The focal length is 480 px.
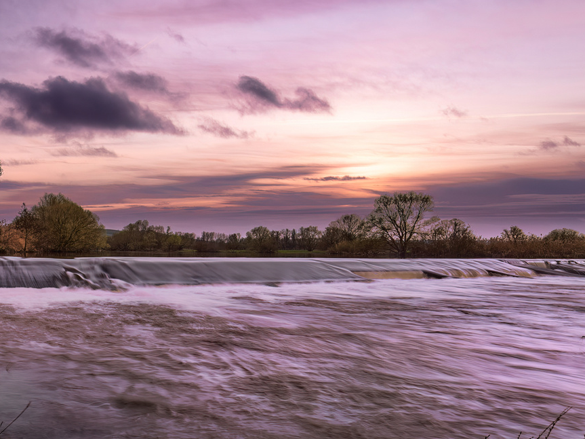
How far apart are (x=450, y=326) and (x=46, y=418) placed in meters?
7.74

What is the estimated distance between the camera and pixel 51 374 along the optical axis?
4.83m

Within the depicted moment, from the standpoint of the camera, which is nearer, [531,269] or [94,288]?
[94,288]

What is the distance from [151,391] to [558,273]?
25.9m

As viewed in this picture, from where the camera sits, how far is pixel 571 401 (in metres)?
5.01

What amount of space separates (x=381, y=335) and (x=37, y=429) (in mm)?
5958

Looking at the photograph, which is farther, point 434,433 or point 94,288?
point 94,288

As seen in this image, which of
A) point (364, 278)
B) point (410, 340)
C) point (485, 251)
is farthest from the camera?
point (485, 251)

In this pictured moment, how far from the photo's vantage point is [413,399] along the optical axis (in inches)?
187

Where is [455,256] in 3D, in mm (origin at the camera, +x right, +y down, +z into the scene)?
(10577, 2612, 32769)

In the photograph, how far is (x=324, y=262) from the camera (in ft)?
74.1

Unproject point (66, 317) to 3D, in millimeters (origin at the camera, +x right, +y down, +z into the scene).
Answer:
(-4249, 1851, 8358)

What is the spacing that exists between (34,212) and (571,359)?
26663 mm

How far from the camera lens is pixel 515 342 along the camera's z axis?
8.14 metres

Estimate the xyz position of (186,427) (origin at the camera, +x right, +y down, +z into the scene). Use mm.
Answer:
(-867, 1695, 3648)

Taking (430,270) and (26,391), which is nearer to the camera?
(26,391)

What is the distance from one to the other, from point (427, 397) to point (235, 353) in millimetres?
2608

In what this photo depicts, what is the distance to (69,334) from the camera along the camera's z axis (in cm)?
698

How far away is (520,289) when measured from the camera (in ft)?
58.0

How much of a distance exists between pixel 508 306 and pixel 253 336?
8222 millimetres

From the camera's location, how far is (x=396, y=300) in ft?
44.2

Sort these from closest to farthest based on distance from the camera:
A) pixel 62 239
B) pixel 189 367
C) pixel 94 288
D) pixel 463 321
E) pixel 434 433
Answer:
pixel 434 433 < pixel 189 367 < pixel 463 321 < pixel 94 288 < pixel 62 239

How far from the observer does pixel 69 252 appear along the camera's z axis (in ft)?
87.2
